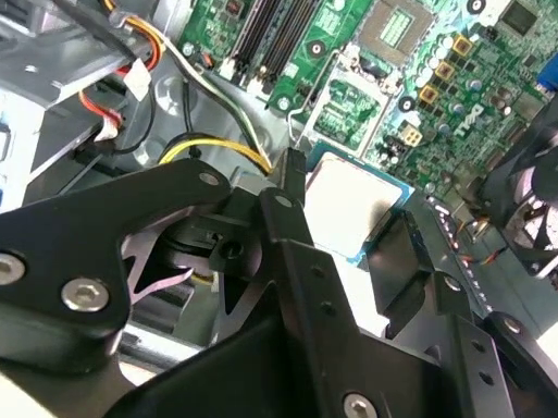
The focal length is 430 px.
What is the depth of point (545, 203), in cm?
23.4
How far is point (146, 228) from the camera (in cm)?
8.6
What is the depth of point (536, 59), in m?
0.291
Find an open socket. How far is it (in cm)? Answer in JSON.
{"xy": [406, 20], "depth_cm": 27.7}
